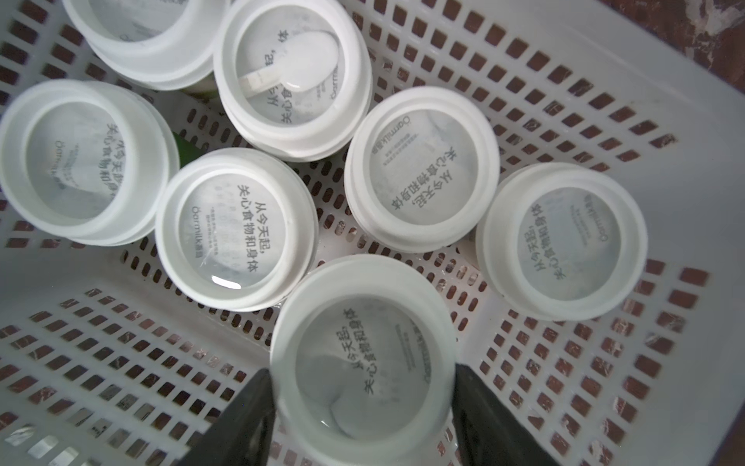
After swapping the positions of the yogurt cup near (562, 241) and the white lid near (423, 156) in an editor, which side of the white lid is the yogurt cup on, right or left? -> left
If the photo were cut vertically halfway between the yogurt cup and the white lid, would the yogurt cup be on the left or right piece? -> right
